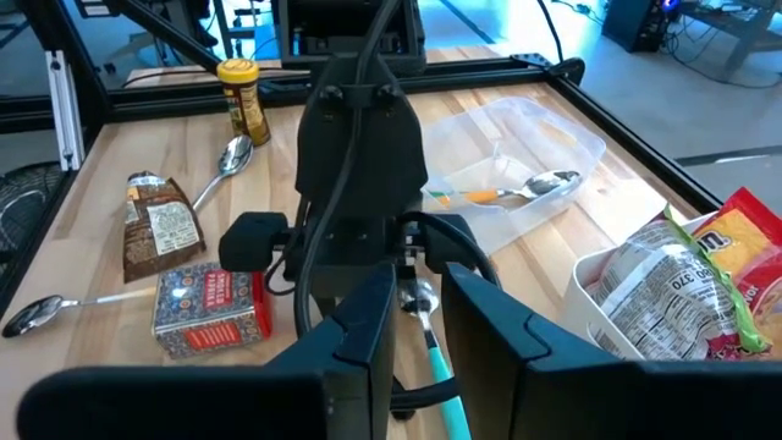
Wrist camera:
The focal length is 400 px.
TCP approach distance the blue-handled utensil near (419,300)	21 centimeters
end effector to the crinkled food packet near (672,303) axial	12 centimeters
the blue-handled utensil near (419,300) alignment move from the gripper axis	right 2 centimeters; down 14 centimeters
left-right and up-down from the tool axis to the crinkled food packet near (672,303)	right 17 centimeters; down 8 centimeters
